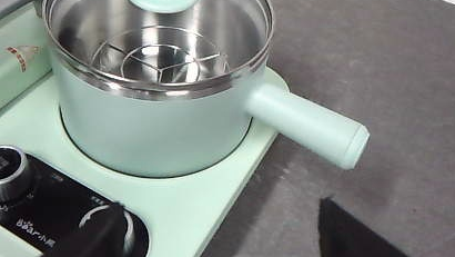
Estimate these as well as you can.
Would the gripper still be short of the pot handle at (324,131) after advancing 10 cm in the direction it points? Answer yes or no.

Yes.

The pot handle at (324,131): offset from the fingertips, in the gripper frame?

Right 6.6 cm / down 6.5 cm / forward 18.7 cm.

